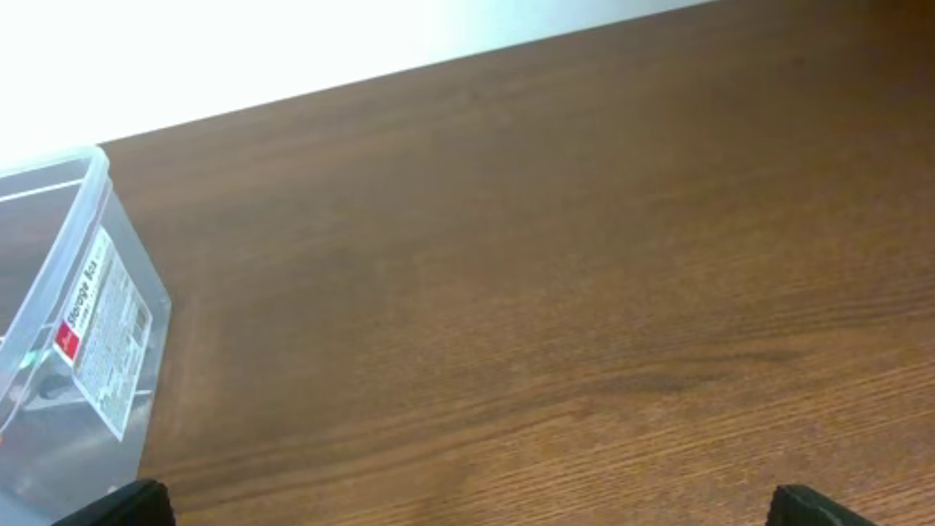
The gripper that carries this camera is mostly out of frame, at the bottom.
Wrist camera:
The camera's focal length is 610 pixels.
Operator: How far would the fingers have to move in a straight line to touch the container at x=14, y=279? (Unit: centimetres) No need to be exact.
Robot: roughly 39 cm
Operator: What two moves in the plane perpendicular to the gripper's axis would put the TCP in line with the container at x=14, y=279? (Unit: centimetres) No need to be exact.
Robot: 28 cm left, 8 cm down
